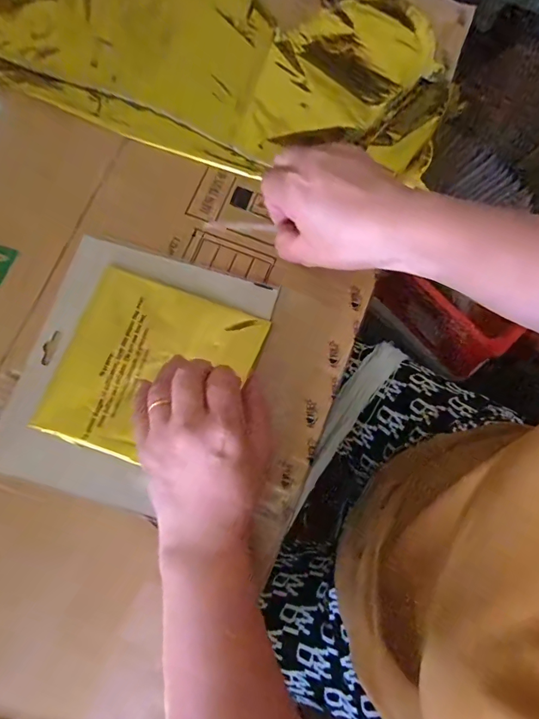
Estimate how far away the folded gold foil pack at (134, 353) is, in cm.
31.9
